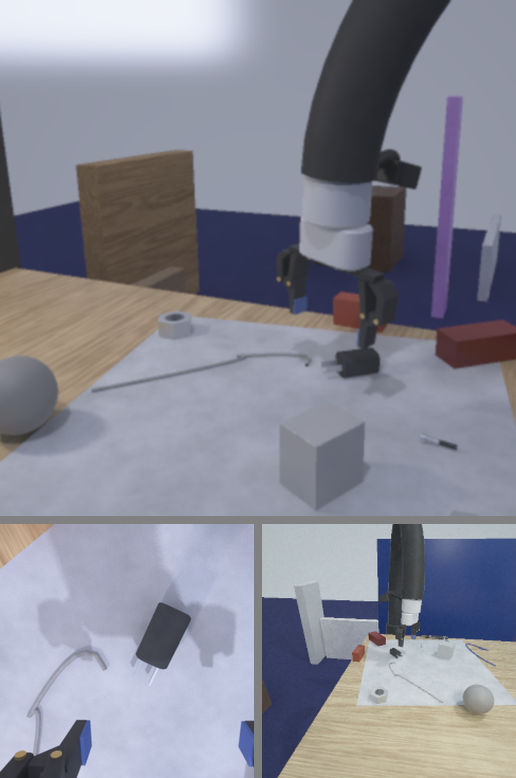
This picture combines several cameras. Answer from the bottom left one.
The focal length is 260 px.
What's the spatial distance between the surface at (x=124, y=702) and the plug at (x=162, y=638)? In centimetres, please. Leave out the unit.
Answer:
7.0
If I drew a straight line from the surface at (x=163, y=532) to the surface at (x=67, y=542), how long would it be? In centimetres, please. Leave out the unit.
Answer:
6.8
What distance is the plug at (x=162, y=638) from the camera at? In centimetres, please. Leave out the unit.
Answer:
16.9
what is distance of the surface at (x=67, y=542) to the camera
In centimetres, please. Leave out the unit.
Answer:
18.7
I want to know how far the surface at (x=124, y=702) is from the camera. In centimetres, please. Leave out the unit.
Answer:
21.1
the depth at the surface at (x=25, y=749)? In centimetres, please. Leave out the unit.
Answer:
23.6
